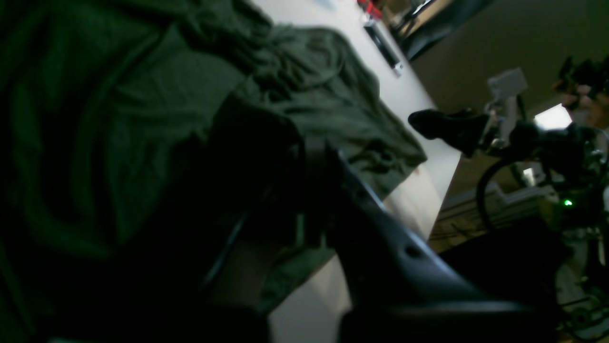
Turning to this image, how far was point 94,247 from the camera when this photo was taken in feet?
0.454

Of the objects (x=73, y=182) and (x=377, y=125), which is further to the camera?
(x=377, y=125)

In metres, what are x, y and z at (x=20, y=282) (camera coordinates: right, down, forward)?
(-0.132, 0.049, 0.115)

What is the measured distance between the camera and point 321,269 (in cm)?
24.2

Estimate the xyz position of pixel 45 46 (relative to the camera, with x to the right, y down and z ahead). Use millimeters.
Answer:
(-172, -83, 165)

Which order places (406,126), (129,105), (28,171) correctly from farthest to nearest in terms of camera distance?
(406,126)
(129,105)
(28,171)

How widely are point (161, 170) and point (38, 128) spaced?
2.63 inches

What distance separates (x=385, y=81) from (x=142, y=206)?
62.4 centimetres

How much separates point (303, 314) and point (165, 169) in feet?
0.506

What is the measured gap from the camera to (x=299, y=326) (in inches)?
7.95

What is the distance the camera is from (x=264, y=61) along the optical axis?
328 millimetres

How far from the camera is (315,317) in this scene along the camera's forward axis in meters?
0.215

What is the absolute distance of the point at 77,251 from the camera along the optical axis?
0.133 metres

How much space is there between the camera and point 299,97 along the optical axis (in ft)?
1.138

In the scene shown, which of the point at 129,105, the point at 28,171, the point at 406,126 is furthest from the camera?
the point at 406,126

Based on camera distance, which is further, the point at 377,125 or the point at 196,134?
the point at 377,125

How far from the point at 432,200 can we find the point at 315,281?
37.4 centimetres

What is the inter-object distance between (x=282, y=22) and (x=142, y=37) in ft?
0.819

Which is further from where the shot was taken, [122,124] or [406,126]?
[406,126]

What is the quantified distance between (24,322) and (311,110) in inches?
12.42

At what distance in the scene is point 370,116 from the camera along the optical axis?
478 millimetres

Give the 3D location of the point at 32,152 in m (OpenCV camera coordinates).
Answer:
(-0.152, -0.012, 0.139)

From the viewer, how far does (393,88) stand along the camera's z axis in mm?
668
